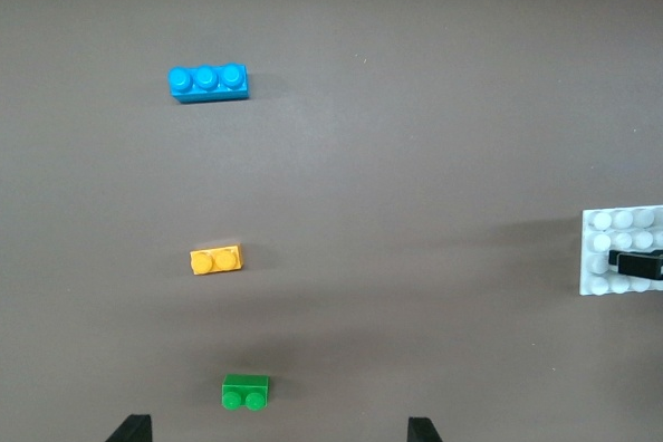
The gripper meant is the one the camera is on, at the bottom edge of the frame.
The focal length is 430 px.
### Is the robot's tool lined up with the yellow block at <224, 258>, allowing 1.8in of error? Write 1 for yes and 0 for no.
0

